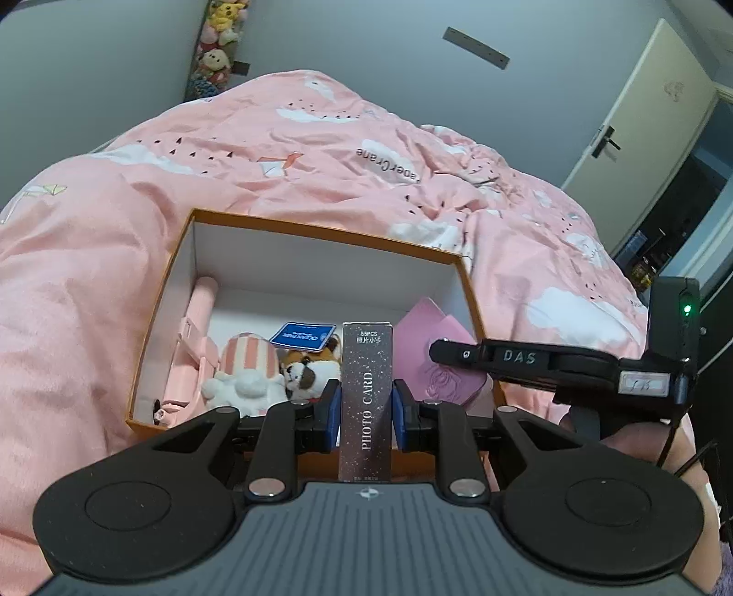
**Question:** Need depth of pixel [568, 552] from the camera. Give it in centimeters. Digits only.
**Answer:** 3.8

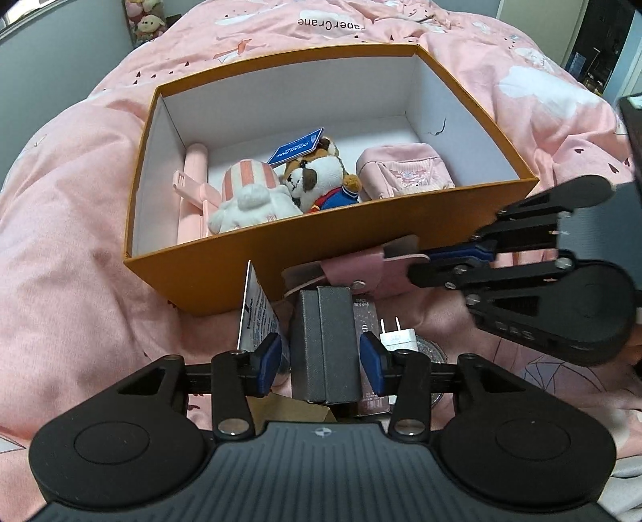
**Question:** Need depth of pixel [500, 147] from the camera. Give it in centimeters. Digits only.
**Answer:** 21.4

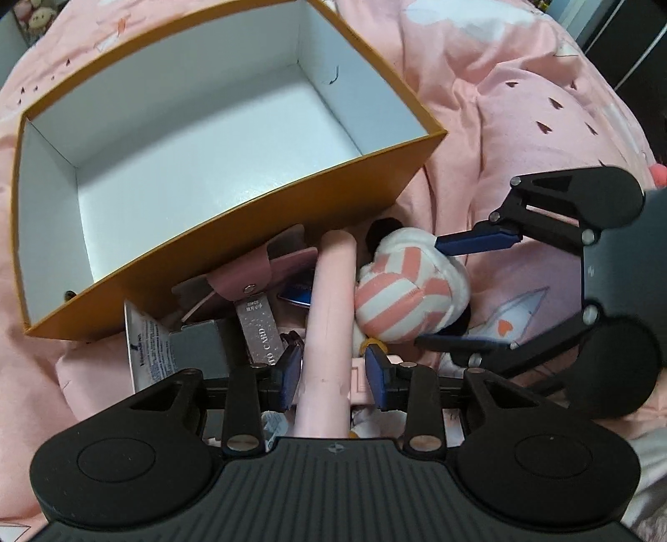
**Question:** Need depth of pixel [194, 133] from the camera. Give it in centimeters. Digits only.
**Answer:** 27.9

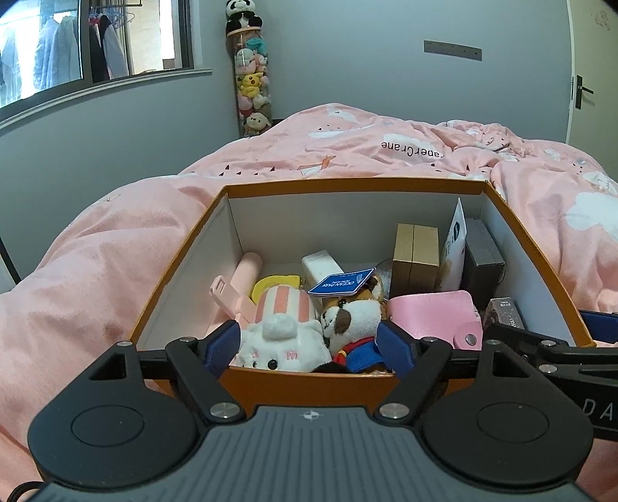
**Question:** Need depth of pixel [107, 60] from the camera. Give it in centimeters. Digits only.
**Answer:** 134.0

